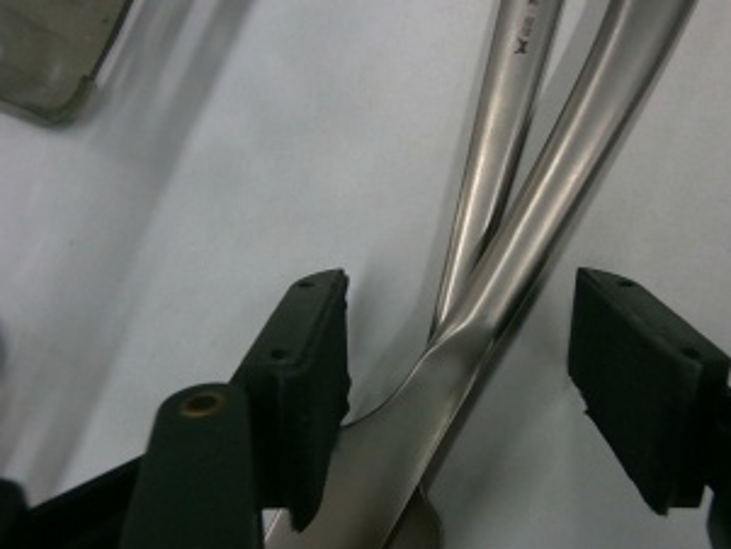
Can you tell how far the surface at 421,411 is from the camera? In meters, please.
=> Approx. 0.103 m.
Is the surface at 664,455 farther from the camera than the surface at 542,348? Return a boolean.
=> False
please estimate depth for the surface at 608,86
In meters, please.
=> Approx. 0.107 m.
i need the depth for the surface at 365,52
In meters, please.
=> Approx. 0.117 m.
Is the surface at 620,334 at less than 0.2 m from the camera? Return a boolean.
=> True
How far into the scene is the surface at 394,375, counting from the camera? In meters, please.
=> Approx. 0.114 m.
